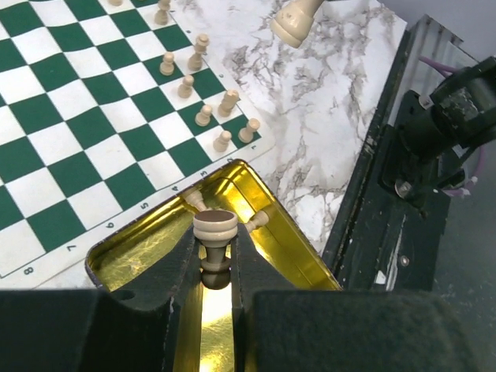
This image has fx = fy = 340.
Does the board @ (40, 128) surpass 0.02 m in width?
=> yep
